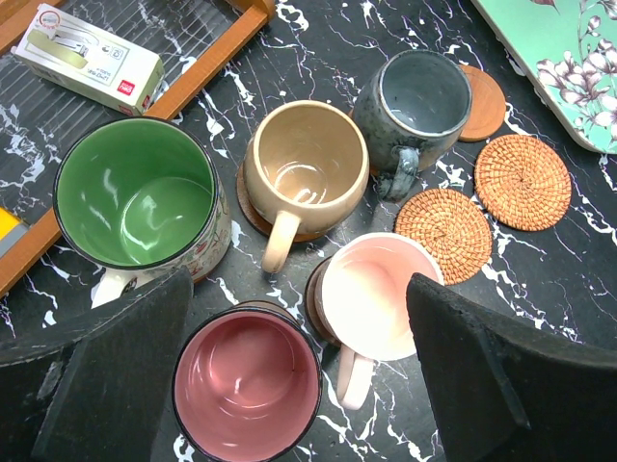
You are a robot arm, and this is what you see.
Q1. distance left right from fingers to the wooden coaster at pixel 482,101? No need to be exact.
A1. right: 20 cm

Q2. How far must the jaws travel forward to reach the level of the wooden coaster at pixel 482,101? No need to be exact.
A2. 29 cm

